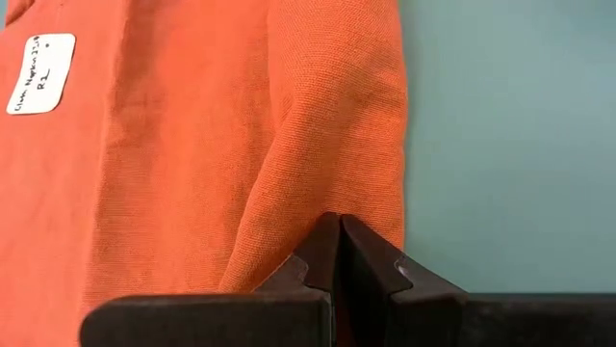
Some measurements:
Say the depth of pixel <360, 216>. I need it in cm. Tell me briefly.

11 centimeters from the camera.

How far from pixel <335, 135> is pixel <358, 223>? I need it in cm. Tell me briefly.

Somewhere around 3 centimeters.

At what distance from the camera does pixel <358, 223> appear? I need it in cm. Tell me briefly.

Looks like 10 centimeters.

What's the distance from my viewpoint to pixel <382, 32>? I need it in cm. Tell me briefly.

11 centimeters, roughly.

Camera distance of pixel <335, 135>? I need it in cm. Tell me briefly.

Approximately 11 centimeters.

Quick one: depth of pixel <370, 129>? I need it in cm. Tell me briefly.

Around 11 centimeters.

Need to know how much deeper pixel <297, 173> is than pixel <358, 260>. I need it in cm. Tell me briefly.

That's about 3 centimeters.

